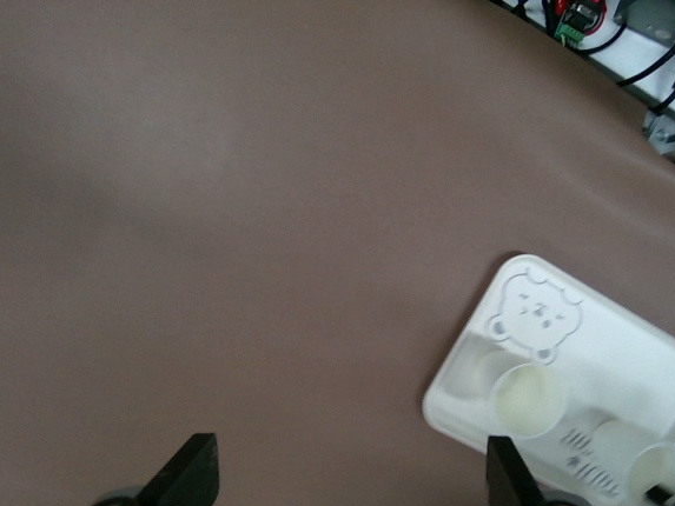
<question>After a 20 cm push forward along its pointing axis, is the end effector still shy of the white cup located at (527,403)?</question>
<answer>Yes</answer>
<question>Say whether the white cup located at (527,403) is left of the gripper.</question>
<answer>No</answer>
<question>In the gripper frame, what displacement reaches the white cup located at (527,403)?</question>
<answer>Right: 16.5 cm, down: 8.8 cm, forward: 31.2 cm</answer>
